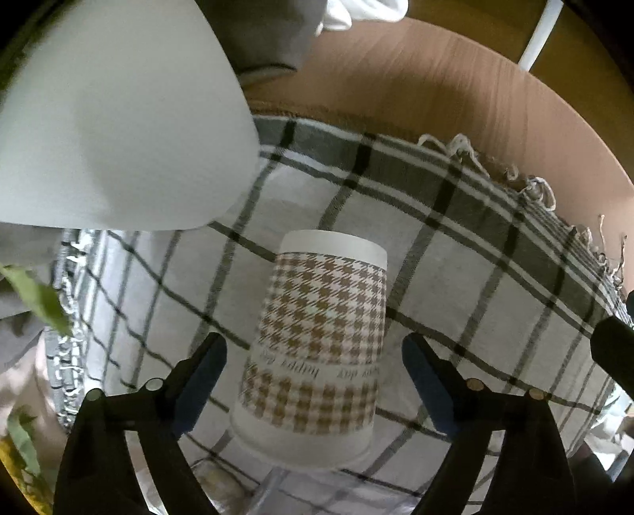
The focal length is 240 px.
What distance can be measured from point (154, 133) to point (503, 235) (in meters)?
0.189

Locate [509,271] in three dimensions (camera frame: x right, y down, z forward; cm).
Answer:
(12.4, 0.2, 11.8)

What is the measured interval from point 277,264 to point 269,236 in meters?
0.051

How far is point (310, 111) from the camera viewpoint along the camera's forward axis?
6.12 inches

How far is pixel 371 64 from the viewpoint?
0.488 feet

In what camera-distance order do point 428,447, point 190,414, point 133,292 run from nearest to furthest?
point 190,414
point 428,447
point 133,292

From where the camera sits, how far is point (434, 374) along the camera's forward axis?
0.078m

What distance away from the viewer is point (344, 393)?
0.081 meters

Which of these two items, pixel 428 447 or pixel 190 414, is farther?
pixel 428 447

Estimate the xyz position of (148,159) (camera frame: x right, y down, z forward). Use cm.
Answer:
(-6.5, -4.3, 7.2)

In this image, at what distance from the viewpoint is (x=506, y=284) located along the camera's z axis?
11.8 cm

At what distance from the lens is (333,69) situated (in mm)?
155

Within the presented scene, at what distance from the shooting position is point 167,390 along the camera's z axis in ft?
0.218

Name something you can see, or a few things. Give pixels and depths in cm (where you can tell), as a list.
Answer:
- clear plastic bottle (277, 491)
- checked cloth (456, 246): 12.7 cm
- white plant pot (115, 131)
- paper cup (321, 341): 8.4 cm

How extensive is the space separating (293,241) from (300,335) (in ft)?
0.126

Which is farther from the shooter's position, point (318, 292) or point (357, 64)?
point (357, 64)

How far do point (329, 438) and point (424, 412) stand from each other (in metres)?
0.087

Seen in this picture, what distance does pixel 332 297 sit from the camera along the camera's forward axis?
0.088 meters
